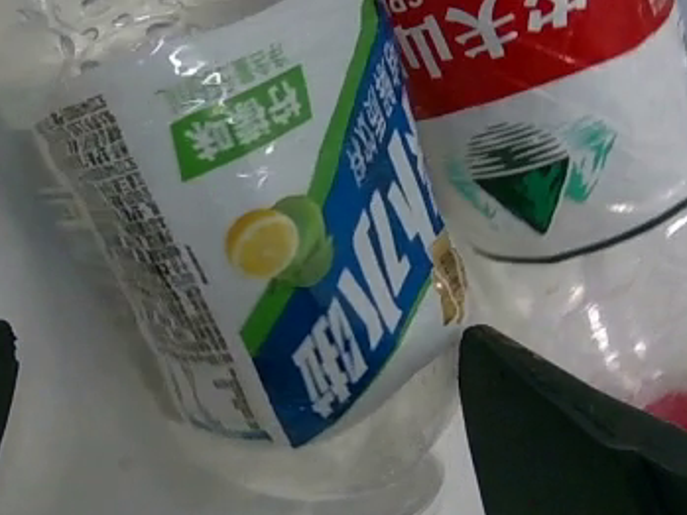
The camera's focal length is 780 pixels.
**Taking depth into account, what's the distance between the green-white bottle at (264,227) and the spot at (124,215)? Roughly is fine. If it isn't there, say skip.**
Approximately 22 millimeters

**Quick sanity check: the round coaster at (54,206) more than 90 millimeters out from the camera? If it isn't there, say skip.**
skip

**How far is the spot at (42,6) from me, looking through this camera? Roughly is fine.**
Approximately 160 millimeters

